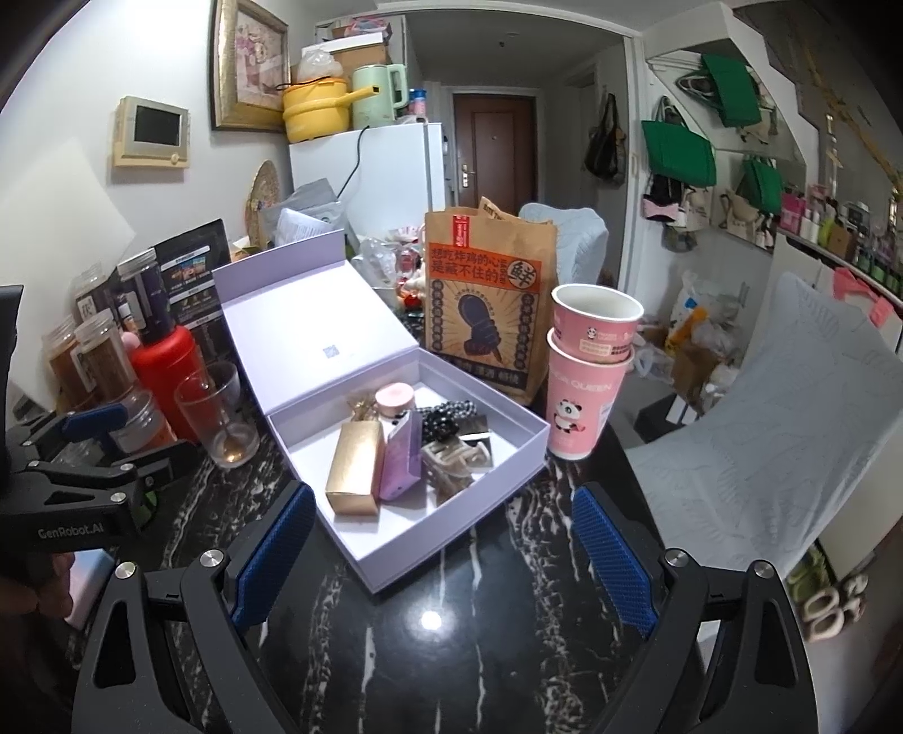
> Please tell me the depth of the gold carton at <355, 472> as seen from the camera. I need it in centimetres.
31.4 cm
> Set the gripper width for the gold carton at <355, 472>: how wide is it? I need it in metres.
0.049 m
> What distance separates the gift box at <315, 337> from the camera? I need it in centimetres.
44.1 cm
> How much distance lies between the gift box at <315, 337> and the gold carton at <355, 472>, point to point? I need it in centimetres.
21.4 cm
